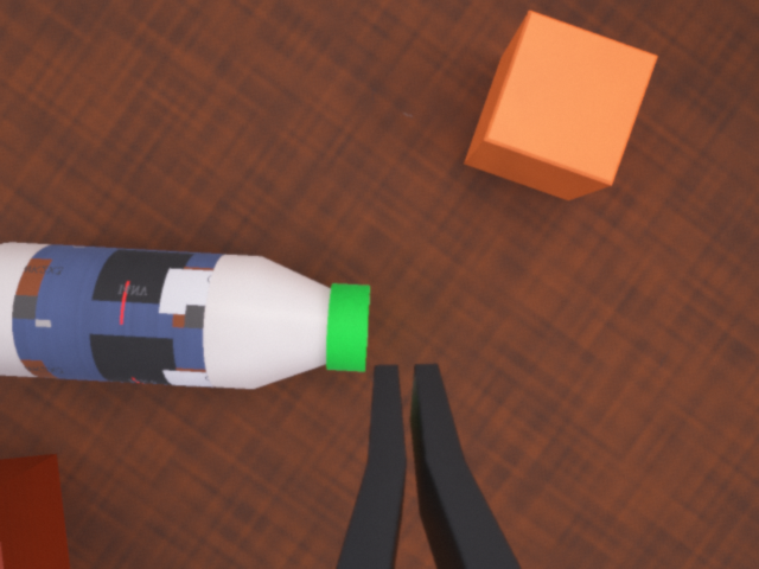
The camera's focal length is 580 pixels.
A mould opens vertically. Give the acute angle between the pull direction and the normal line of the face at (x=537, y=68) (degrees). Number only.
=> 0
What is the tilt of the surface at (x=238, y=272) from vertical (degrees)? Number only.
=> 40
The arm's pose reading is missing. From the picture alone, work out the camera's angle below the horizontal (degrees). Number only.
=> 88
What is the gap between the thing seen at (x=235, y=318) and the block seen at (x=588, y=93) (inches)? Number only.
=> 2
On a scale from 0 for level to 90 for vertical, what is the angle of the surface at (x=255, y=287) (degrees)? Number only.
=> 41
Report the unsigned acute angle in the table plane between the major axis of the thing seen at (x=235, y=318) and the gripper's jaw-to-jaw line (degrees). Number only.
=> 4
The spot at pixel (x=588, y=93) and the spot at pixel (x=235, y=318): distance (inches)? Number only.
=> 5
